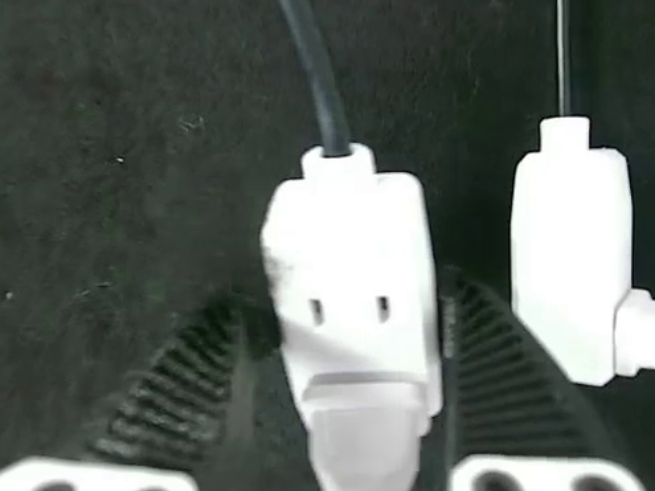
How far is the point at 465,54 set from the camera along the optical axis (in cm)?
14.4

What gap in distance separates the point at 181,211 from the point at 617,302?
106mm

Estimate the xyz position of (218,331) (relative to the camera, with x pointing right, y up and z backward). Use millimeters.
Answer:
(-20, -16, -112)

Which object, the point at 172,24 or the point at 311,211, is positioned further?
the point at 172,24

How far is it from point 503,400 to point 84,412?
125 mm

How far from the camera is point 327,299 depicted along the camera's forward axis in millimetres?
117

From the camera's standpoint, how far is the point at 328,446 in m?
0.120

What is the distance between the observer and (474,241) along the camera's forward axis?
0.500 feet

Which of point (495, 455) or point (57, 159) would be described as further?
point (57, 159)

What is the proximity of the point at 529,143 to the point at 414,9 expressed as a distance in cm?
4.3

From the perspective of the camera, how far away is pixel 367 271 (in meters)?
0.113

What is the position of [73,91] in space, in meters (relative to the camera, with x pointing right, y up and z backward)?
(-0.065, 0.040, -0.156)

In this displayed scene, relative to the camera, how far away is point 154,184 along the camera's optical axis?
0.158 m

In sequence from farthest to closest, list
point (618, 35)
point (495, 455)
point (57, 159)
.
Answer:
1. point (57, 159)
2. point (618, 35)
3. point (495, 455)

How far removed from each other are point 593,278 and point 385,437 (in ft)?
0.173

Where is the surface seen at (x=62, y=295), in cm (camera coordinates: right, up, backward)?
(-7.1, -1.3, -16.7)

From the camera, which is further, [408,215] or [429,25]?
[429,25]

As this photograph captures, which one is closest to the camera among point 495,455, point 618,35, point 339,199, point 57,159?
point 495,455

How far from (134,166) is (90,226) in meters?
0.021

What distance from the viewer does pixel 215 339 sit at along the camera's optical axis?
0.362ft

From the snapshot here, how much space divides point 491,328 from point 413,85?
66 mm

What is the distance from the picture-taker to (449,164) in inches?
5.88

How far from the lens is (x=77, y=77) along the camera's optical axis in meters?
0.155
